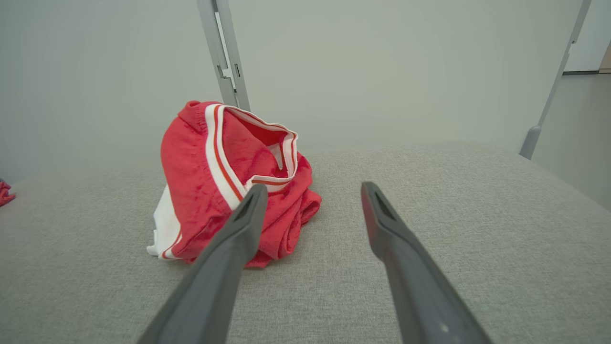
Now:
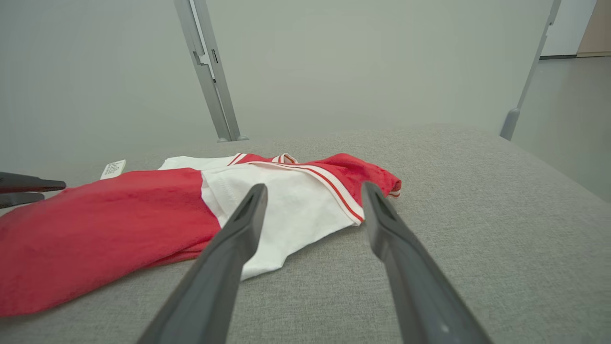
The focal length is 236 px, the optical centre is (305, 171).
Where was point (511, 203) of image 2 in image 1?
[537, 228]
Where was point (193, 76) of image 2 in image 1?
[215, 88]
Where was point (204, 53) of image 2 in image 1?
[227, 67]
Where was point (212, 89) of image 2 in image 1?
[232, 98]
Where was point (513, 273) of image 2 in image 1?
[539, 301]
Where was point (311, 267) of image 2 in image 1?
[334, 286]
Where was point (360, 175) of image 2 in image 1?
hidden
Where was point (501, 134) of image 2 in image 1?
[521, 152]
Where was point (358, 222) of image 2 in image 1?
hidden
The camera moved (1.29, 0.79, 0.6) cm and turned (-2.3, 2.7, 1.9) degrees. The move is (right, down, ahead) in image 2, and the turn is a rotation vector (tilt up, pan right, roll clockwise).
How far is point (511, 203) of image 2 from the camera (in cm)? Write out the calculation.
In image 1: (537, 228)
Lens distortion: too large to triangulate
Depth by eye: about 25.3 cm
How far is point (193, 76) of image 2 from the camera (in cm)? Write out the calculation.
In image 1: (215, 88)
Lens distortion: small
Corrected for the turn = (215, 88) rotated by (2.3, -2.7, -1.9) degrees = (198, 79)
Disparity in x = 198 - 193 = 5 px, too small to triangulate
Depth by eye: about 67.3 cm
